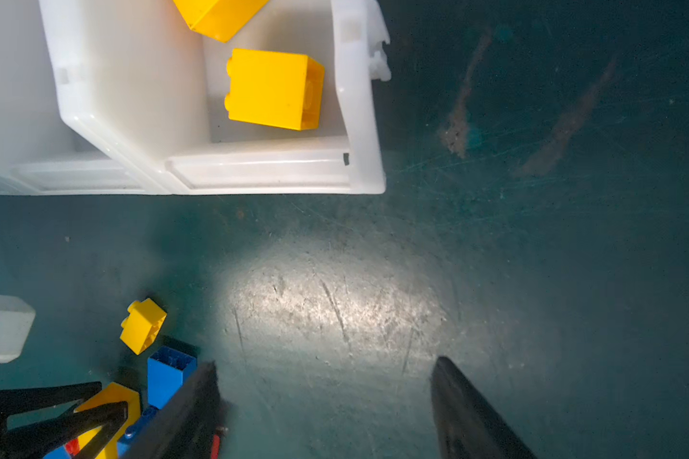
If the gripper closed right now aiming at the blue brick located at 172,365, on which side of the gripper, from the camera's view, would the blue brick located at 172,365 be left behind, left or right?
left
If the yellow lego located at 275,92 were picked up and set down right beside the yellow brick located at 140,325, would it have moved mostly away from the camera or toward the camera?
away from the camera
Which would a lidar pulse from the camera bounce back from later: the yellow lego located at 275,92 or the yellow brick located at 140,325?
the yellow brick
